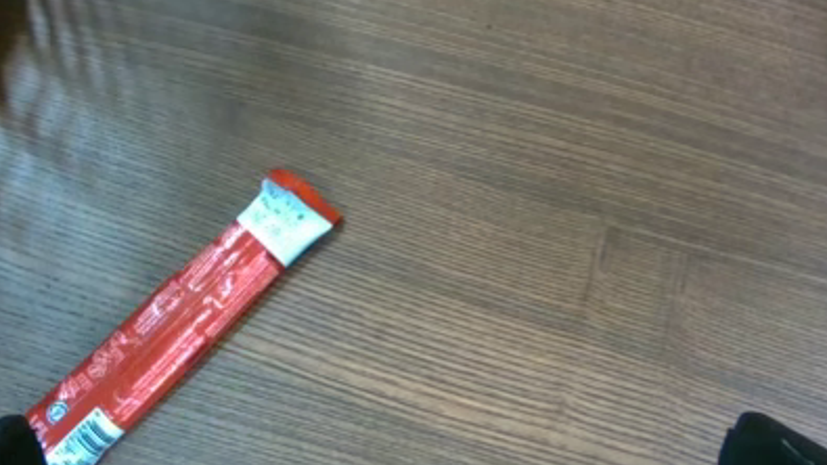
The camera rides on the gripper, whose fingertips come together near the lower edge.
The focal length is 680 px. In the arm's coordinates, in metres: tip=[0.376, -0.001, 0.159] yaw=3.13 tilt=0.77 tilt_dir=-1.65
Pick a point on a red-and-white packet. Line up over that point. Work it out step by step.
Red-and-white packet: at (122, 380)
Spot straight below the gripper: (353, 437)
Error right in the image ≈ -0.084 m
Error up in the image ≈ 0.019 m
Image right, in the arm's axes = (cos(yaw), sin(yaw)) = (cos(3.13), sin(3.13)) = (-1.000, 0.012)
Image up, in the arm's axes = (-sin(yaw), cos(yaw)) = (-0.012, -1.000)
Move = error right × image right + error up × image up = -0.084 × (-1.000, 0.012) + 0.019 × (-0.012, -1.000) = (0.084, -0.020) m
Goal = tip + move = (0.376, -0.001) + (0.084, -0.020) = (0.460, -0.021) m
Distance to move = √(0.084² + (-0.020)²) = 0.086 m
Already lined up (within 0.02 m)? 0.086 ≥ 0.02, so no
